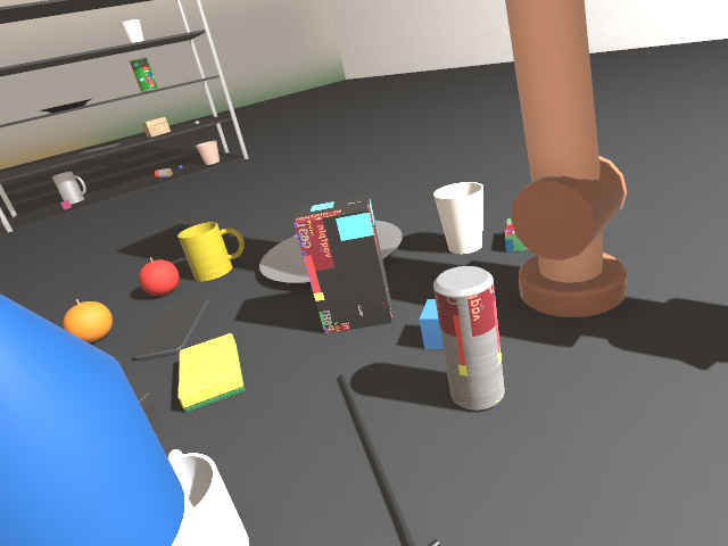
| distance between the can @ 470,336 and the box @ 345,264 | 22.5 cm |
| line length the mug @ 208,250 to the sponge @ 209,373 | 36.4 cm |
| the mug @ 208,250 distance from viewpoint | 89.1 cm |
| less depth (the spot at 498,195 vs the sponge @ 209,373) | the sponge @ 209,373 |
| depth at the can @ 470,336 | 43.0 cm |
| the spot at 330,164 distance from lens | 160.6 cm |
